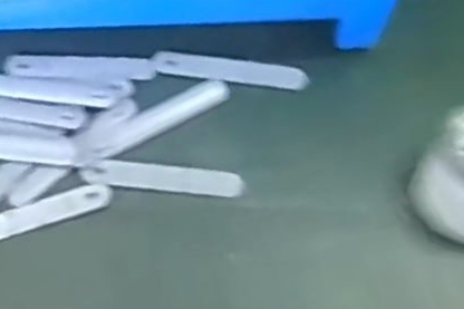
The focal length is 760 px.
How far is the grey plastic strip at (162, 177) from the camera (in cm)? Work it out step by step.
Endpoints: (81, 171), (244, 187)
Physical size ~ 9.9 cm
Size in the image = sqrt((244 - 81)**2 + (187 - 171)**2) = 164 px
Depth = focal length * physical size / size in the image = 760 * 9.9 / 164 = 45.9 cm
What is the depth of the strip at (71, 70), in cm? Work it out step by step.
Endpoints: (3, 66), (156, 70)
Physical size ~ 10.0 cm
Size in the image = sqrt((156 - 3)**2 + (70 - 66)**2) = 153 px
Depth = focal length * physical size / size in the image = 760 * 10.0 / 153 = 49.7 cm
